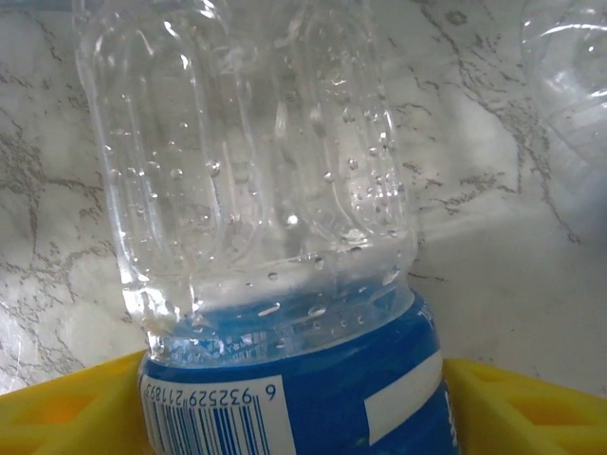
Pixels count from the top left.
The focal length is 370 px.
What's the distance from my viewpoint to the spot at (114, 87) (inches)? 5
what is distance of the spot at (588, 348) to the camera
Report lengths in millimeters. 103
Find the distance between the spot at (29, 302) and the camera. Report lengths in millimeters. 135
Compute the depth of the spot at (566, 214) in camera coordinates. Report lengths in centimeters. 10
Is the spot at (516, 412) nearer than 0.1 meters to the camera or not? yes
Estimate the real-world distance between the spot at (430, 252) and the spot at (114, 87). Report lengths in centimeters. 12
